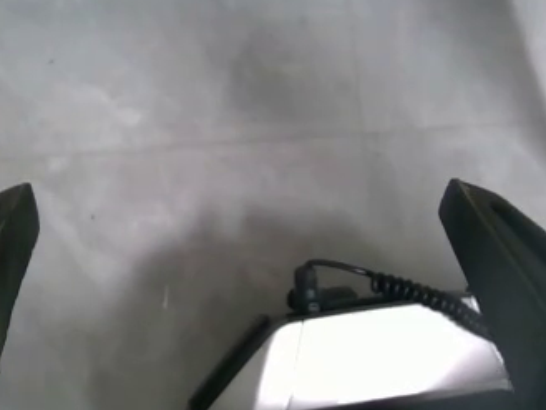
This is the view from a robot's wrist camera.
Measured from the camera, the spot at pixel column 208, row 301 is 736 mm away.
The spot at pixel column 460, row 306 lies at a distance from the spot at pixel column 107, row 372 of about 448 mm.
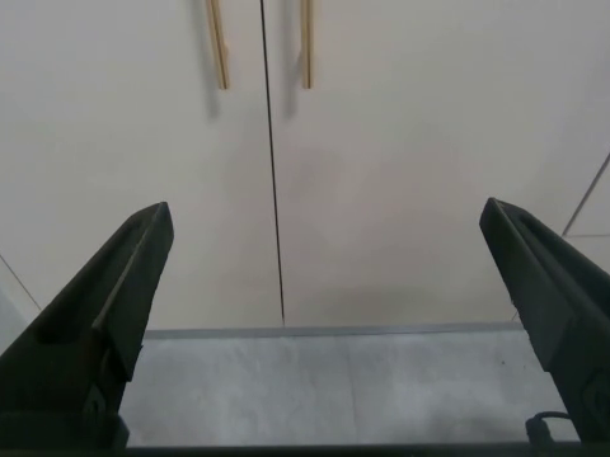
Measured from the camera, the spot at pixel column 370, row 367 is 746 mm away.
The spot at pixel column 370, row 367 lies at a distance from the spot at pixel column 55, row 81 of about 637 mm.
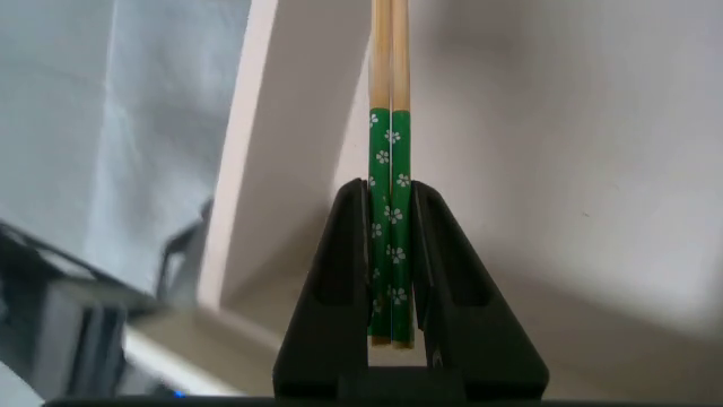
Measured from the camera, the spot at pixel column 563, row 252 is 271 mm away.
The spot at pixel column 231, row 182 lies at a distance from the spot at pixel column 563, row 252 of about 237 mm.
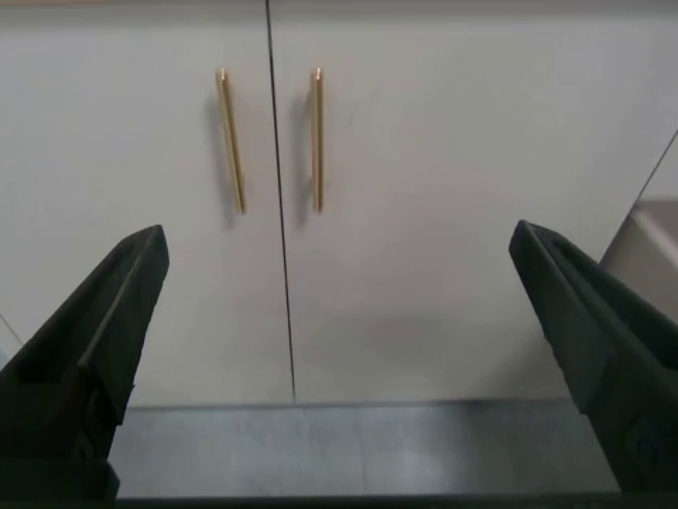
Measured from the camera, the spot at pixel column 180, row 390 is 698 mm away.
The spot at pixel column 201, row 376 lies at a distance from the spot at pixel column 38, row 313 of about 237 mm.
